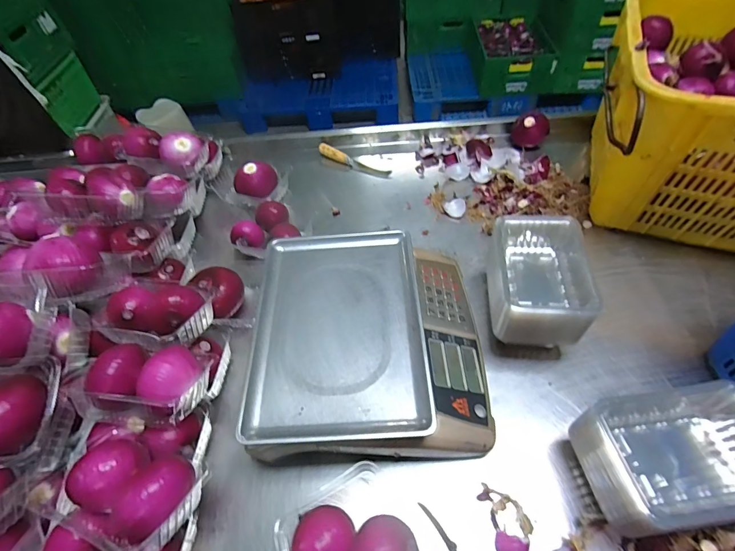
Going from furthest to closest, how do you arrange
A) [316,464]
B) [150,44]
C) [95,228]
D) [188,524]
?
[150,44]
[95,228]
[316,464]
[188,524]

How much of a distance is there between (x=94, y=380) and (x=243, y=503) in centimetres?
25.9

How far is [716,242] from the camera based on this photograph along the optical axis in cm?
69.3

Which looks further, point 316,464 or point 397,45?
point 397,45

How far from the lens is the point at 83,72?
2.113 meters

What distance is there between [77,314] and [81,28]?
2.334 meters

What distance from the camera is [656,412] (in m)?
0.478

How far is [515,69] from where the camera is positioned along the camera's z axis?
2.002m

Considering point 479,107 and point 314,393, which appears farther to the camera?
point 479,107

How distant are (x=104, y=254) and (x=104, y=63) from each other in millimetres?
2275

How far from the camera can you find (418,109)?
2235 mm

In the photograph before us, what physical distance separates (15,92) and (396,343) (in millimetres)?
1418

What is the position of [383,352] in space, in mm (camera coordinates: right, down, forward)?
(22, 108, 527)

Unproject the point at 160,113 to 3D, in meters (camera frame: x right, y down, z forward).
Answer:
(-1.293, -1.015, 2.369)

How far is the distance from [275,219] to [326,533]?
560 mm

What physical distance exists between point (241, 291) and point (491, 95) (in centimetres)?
193.7

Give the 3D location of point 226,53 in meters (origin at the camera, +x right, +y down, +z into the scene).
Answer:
(-0.843, -1.332, 2.272)

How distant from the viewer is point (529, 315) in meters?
0.520

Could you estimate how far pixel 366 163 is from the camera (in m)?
0.935

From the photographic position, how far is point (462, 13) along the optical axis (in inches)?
87.00

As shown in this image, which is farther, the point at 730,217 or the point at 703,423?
the point at 730,217

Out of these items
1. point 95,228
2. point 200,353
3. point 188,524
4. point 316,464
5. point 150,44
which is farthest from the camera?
point 150,44

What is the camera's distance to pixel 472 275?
2.369 feet
